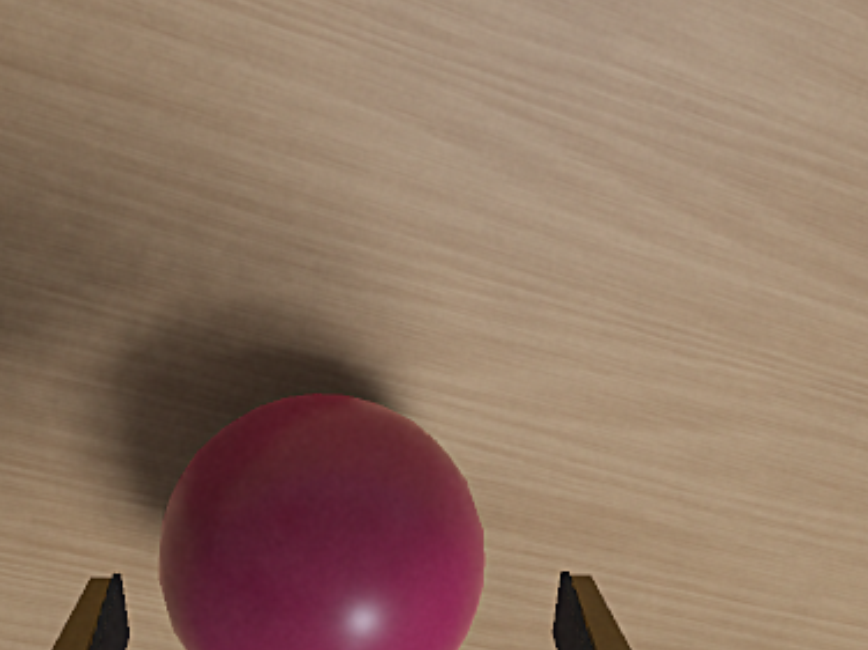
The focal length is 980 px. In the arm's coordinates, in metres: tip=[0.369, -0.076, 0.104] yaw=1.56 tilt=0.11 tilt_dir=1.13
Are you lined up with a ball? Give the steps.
Ball: pixel (322, 558)
Going straight down, the gripper lands at: (333, 543)
Offset right in the image ≈ -0.002 m
Offset up in the image ≈ -0.001 m
Image right, in the arm's axes = (cos(yaw), sin(yaw)) = (cos(1.56), sin(1.56)) = (0.011, 1.000)
Image up, in the arm's axes = (-sin(yaw), cos(yaw)) = (-1.000, 0.011)
Move = offset right × image right + offset up × image up = -0.002 × (0.011, 1.000) + (-0.001) × (-1.000, 0.011) = (0.001, -0.002) m
New position = tip + move = (0.369, -0.076) + (0.001, -0.002) = (0.370, -0.078) m
Length of the move = √(0.001² + (-0.002)²) = 0.002 m
Lined up (within 0.02 m)? 0.002 < 0.02, so yes
